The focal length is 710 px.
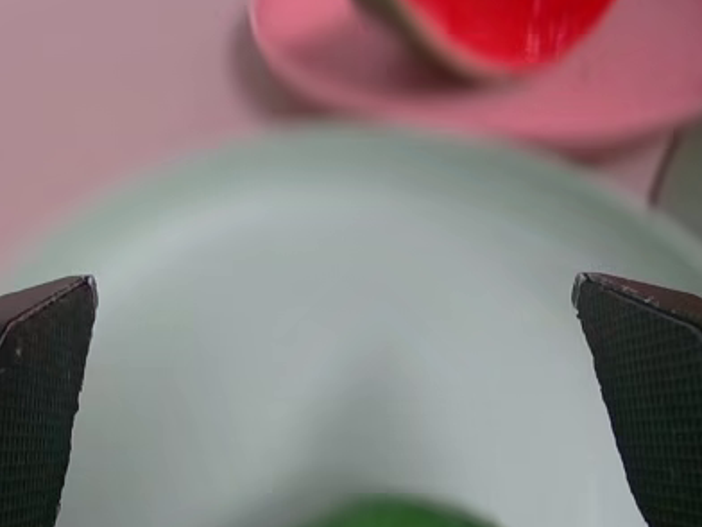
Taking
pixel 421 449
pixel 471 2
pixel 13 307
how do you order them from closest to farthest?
pixel 13 307 < pixel 421 449 < pixel 471 2

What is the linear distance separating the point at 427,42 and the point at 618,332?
0.167 meters

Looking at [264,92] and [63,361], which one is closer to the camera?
[63,361]

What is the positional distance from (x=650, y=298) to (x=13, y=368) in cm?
7.5

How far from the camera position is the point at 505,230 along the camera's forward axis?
201mm

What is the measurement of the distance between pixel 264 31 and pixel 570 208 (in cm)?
13.5

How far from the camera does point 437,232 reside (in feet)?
0.674

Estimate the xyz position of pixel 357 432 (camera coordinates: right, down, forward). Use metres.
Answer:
(0.001, 0.040, 0.168)

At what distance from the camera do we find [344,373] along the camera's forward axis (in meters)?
0.179

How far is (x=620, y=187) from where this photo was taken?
222 millimetres

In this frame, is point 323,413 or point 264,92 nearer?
point 323,413

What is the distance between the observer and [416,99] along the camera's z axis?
247 mm

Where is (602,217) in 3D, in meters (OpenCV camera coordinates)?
(0.071, -0.013, 0.208)

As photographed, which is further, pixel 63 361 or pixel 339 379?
pixel 339 379

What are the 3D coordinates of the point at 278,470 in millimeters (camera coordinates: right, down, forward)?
(-17, 47, 160)

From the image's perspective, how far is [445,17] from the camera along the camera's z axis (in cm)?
23.8

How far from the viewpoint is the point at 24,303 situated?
8.3cm

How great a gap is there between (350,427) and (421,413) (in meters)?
0.017

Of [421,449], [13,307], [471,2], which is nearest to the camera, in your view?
[13,307]

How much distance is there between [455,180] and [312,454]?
0.305ft

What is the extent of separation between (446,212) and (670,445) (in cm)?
12.8

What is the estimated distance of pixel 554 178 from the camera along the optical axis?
21.2 cm

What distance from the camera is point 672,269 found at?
0.197 m
